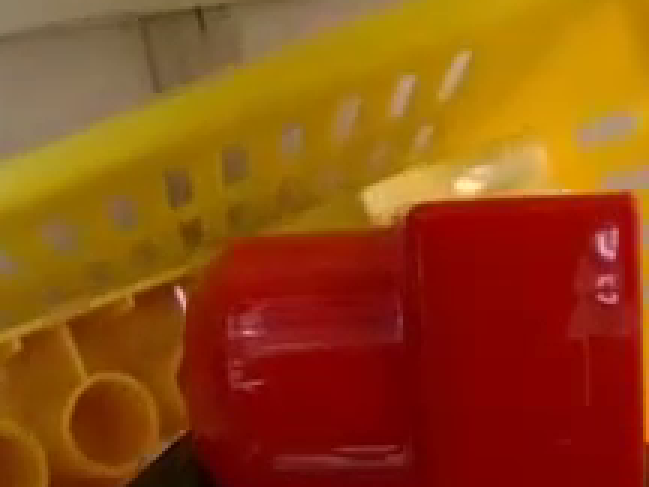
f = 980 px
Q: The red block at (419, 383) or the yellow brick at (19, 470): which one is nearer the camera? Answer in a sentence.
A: In the depth comparison of the red block at (419, 383) and the yellow brick at (19, 470), the closer one is the red block.
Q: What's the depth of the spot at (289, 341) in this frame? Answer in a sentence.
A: From the lens, the spot at (289, 341) is about 8.4 cm away.
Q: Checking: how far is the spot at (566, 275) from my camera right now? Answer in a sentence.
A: By my estimate, the spot at (566, 275) is 7.8 cm from the camera.
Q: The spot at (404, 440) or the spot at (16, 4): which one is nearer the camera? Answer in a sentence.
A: From the camera's viewpoint, the closer of the spot at (404, 440) and the spot at (16, 4) is the spot at (404, 440).
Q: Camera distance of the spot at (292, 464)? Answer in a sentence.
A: Relative to the camera, the spot at (292, 464) sits at a depth of 8.4 cm.
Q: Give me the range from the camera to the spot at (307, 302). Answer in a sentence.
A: The range from the camera to the spot at (307, 302) is 8.5 cm.
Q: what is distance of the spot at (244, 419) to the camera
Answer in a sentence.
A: The camera is separated from the spot at (244, 419) by 8.4 cm.
